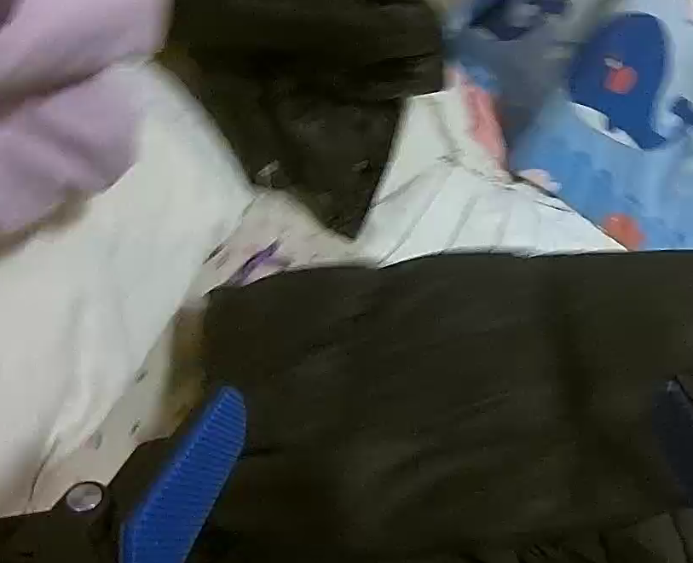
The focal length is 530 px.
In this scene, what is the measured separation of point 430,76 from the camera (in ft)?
1.871

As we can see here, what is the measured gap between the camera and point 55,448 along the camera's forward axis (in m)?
0.203

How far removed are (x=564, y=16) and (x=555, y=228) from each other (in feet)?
1.266

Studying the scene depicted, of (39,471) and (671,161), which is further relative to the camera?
(671,161)

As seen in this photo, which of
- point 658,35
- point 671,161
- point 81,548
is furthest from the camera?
point 671,161

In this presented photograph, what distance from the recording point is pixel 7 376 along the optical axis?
0.595ft

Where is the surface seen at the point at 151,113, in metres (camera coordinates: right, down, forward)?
(-0.146, -0.117, 0.350)

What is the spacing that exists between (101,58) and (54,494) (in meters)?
0.180

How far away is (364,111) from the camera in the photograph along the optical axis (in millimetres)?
560

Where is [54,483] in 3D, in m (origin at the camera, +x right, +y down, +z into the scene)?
(-0.134, 0.090, 0.195)

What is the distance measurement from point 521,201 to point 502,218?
10.0 centimetres

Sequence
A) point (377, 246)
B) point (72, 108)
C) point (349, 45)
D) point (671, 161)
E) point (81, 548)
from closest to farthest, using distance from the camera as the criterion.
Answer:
point (81, 548), point (72, 108), point (349, 45), point (377, 246), point (671, 161)

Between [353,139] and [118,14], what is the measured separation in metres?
0.395

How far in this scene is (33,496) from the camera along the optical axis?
18.4 cm

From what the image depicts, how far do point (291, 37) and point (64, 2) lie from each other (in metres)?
0.328

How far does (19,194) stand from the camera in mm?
161

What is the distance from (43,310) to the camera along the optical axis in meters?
0.209

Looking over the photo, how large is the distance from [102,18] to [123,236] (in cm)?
13.9

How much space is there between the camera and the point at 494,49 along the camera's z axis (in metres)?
0.883

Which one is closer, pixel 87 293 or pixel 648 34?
pixel 87 293

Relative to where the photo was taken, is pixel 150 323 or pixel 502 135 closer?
pixel 150 323

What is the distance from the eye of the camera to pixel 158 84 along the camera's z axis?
396 millimetres

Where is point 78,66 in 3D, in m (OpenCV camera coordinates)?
(-0.103, -0.074, 0.164)
